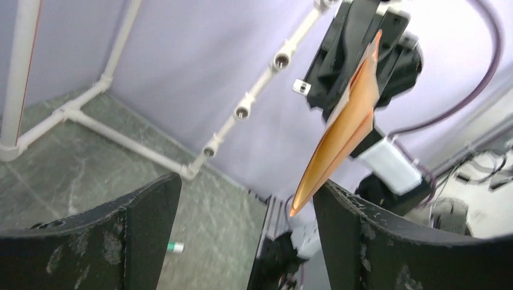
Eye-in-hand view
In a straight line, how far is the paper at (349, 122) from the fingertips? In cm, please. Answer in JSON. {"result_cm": 6.6}
